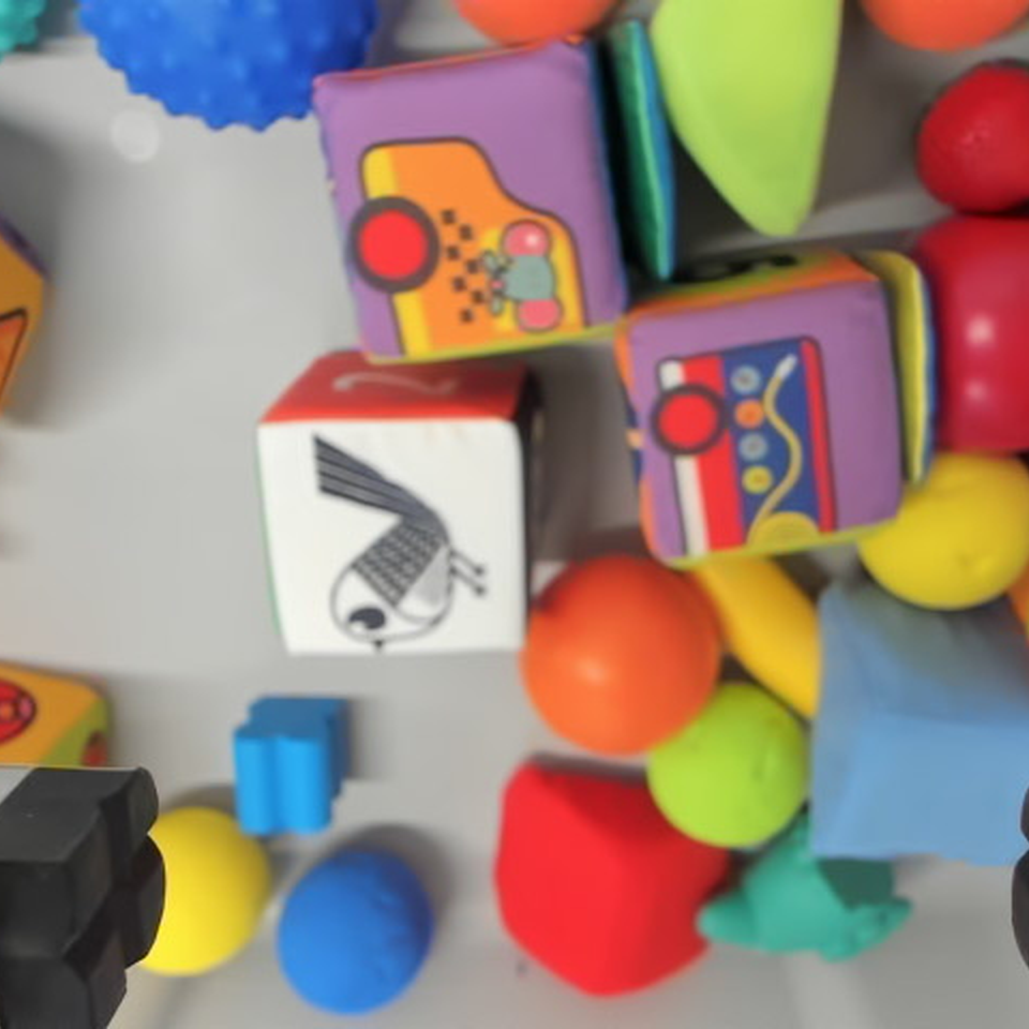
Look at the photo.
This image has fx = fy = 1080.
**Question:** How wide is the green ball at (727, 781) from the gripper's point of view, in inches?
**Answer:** 2.3 in

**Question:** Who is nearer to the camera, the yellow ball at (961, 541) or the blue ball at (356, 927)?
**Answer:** The yellow ball

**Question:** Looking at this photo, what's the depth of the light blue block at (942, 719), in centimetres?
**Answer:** 34.4 cm

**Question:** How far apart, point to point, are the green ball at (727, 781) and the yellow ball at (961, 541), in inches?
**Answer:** 4.7 in

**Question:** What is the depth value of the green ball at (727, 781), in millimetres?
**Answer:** 390 mm

